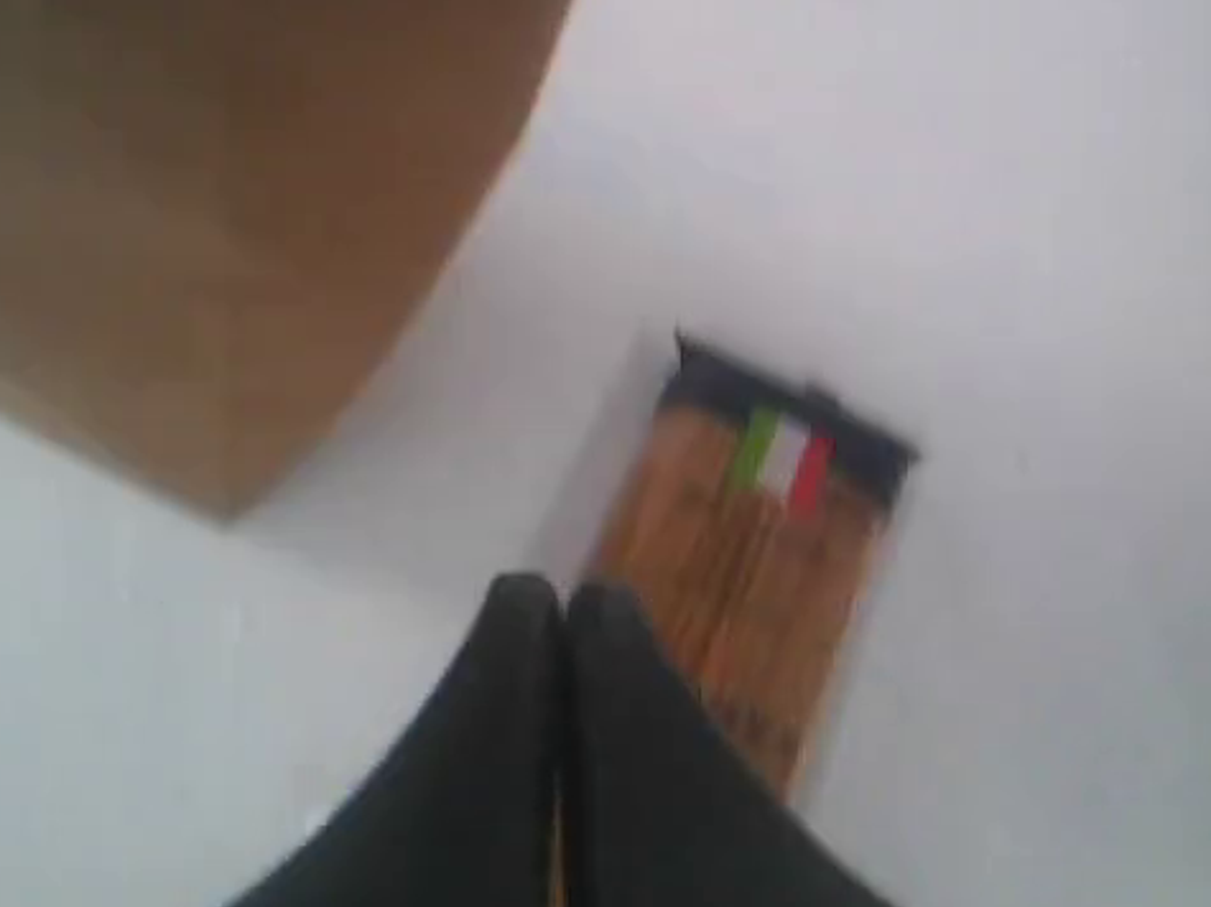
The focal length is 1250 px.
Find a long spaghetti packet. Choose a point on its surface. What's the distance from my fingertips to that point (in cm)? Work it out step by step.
Where the fingertips would meet: at (583, 696), depth: about 12.0 cm
Long spaghetti packet: at (750, 518), depth: about 39.8 cm
Ahead = object depth - fingertip depth = 39.8 - 12.0 = 27.8 cm
Right of the fingertips: about 5.6 cm
Down from the fingertips: about 2.2 cm
Straight-line distance = sqrt(ahead^2 + right^2 + down^2) = sqrt(27.8^2 + 5.6^2 + 2.2^2) = 28.4 cm
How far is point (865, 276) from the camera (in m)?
0.50
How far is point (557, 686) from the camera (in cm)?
9.6
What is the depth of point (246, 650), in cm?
36.9
